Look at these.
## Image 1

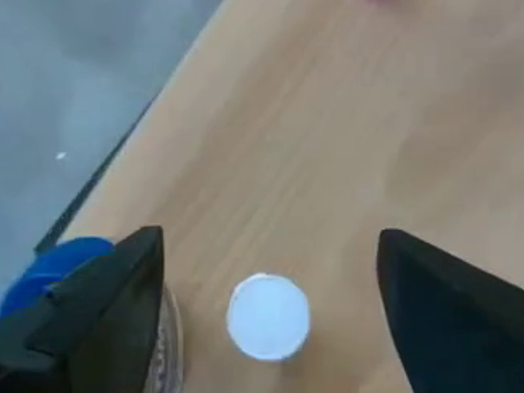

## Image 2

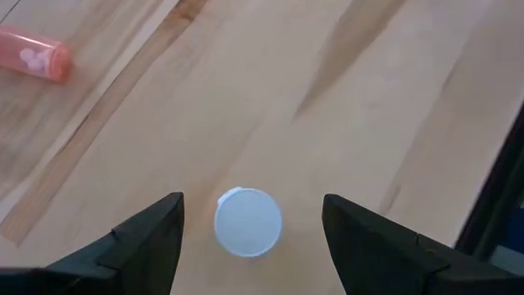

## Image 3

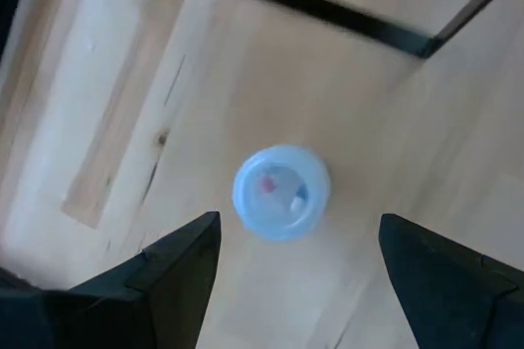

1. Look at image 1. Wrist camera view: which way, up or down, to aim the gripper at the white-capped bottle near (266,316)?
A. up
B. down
B
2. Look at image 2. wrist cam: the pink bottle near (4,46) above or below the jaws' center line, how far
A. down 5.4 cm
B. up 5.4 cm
B
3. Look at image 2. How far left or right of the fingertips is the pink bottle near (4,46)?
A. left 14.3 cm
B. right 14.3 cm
A
